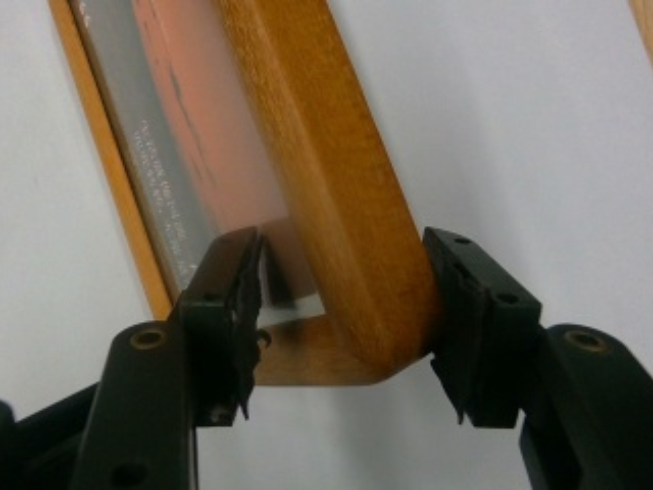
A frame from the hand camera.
* **the spot at pixel (305,333) depth estimate:** 4 inches
* **nearer to lens (the spot at pixel (494,384) / the spot at pixel (82,37)):** The spot at pixel (494,384)
* **the spot at pixel (486,103) depth (from camera):** 8 inches
* **the spot at pixel (613,246) camera distance:** 9 inches
* **depth at the spot at pixel (331,280):** 3 inches
* **distance from camera to the spot at pixel (572,241):** 8 inches
* **estimated 3D distance, the spot at pixel (82,37) to the spot at pixel (613,246):** 10 inches
* **Euclidean distance the spot at pixel (331,280) to the spot at pixel (572,241):** 7 inches
